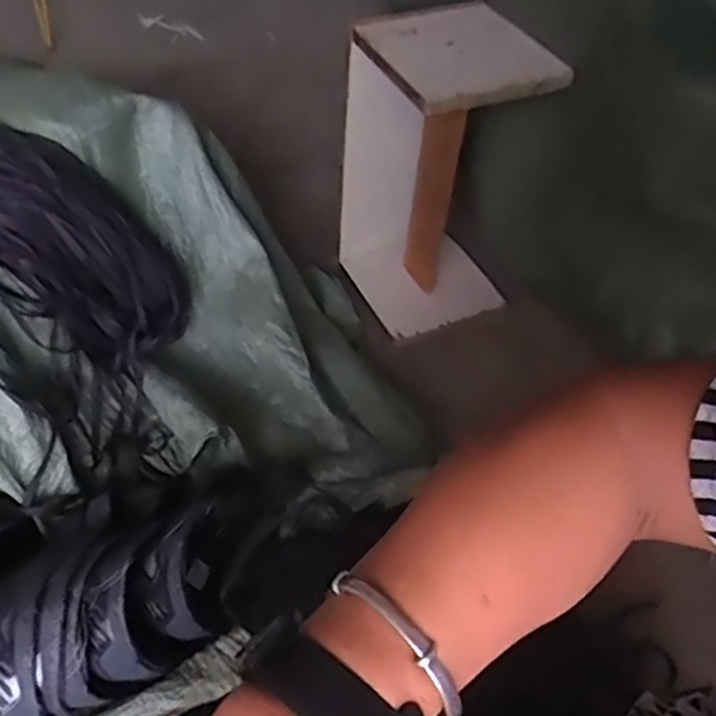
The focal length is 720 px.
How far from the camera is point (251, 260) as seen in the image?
0.98m

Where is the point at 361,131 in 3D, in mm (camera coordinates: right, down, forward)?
(5, -325, 1027)

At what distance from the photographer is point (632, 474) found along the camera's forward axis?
0.890ft

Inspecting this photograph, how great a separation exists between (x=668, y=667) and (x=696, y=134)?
0.60m

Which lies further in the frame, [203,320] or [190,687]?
[203,320]

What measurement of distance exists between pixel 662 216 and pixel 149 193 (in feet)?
2.18

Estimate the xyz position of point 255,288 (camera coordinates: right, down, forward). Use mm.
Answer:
(-141, -95, 981)

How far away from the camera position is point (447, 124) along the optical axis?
1.01 meters

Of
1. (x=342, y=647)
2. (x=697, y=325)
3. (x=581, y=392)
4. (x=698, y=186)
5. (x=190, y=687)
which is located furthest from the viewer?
(x=581, y=392)

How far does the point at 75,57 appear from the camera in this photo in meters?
1.80

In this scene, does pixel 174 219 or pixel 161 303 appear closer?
pixel 161 303

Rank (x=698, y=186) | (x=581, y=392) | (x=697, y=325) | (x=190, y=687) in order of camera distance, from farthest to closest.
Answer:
(x=581, y=392) → (x=697, y=325) → (x=698, y=186) → (x=190, y=687)

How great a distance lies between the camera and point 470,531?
0.26 metres

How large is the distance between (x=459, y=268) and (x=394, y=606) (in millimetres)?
1051

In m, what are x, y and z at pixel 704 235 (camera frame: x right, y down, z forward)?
(0.421, -0.149, 0.880)

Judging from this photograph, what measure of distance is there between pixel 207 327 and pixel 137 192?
0.20 metres

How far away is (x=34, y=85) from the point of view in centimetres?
84.5

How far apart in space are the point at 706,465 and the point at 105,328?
734 millimetres

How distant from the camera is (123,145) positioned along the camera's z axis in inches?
35.17

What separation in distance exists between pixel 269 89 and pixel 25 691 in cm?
156.5

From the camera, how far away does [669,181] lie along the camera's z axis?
0.84 meters

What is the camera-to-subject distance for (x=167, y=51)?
72.17 inches
